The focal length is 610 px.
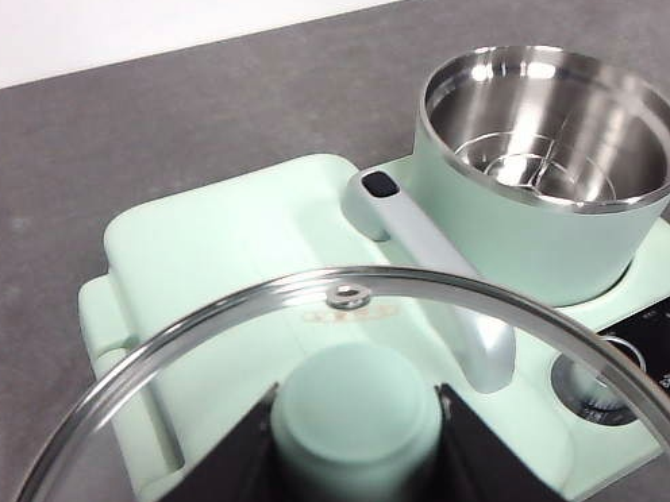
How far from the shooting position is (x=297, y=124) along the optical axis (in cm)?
57.8

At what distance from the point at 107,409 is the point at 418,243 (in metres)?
0.185

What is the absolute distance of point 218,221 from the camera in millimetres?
369

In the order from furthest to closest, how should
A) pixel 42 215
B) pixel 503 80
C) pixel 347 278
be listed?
pixel 42 215
pixel 503 80
pixel 347 278

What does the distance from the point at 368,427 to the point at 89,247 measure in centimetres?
41.4

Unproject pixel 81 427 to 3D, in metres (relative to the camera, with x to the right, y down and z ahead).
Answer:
(-0.062, 0.044, 0.154)

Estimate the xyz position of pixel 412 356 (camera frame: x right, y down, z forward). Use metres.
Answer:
(0.038, 0.053, 0.301)

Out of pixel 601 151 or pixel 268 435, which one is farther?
pixel 601 151

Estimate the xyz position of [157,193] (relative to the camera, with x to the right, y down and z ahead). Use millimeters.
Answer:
(-145, -47, 509)

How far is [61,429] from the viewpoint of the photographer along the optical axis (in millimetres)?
152

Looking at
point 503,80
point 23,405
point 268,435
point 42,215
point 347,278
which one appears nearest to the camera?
point 268,435

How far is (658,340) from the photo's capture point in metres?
0.349

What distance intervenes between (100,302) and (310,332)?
4.60 inches

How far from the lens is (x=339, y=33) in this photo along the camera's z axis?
695 mm

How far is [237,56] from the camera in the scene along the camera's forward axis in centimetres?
65.9

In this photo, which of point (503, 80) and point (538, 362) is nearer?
point (538, 362)

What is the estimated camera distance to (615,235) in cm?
32.5

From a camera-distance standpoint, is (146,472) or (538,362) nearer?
(146,472)

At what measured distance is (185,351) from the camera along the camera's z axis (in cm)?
17.3

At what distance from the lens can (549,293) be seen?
0.355 meters

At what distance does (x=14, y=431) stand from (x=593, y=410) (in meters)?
0.327

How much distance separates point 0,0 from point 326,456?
60.2 cm

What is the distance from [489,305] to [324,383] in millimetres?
90
